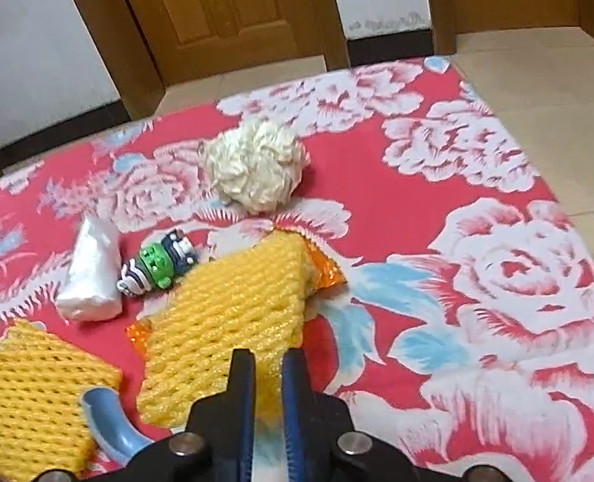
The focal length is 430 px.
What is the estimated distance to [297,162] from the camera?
0.251m

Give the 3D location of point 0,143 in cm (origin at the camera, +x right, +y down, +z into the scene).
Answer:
(-154.4, -53.0, 183.2)

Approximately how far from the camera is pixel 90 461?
0.165 metres

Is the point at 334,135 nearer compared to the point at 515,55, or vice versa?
the point at 334,135

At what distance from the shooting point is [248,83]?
5.749 ft

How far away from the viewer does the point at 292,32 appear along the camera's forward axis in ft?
5.630

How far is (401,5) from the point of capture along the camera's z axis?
1450 mm

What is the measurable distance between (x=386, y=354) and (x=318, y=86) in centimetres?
27.0

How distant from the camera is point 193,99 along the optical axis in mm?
1776

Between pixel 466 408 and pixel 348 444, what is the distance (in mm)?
99

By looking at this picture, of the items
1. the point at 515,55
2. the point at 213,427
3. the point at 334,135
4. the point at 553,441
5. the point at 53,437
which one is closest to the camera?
the point at 213,427

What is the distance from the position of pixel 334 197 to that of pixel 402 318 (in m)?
0.096

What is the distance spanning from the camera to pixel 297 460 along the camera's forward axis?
3.04 inches

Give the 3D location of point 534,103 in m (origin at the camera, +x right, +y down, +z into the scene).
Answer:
(0.797, -0.458, 1.228)

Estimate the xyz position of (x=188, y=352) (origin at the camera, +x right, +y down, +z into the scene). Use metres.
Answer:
(-0.041, 0.042, 0.155)

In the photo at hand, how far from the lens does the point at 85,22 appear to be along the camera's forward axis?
144.1cm

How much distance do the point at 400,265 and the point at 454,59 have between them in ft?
5.338

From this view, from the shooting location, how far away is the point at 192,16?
5.572ft

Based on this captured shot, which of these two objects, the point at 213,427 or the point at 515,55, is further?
the point at 515,55

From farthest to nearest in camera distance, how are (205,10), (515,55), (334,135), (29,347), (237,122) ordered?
1. (205,10)
2. (515,55)
3. (237,122)
4. (334,135)
5. (29,347)

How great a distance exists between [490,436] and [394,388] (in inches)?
1.77

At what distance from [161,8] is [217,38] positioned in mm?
295

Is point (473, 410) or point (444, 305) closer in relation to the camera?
point (473, 410)
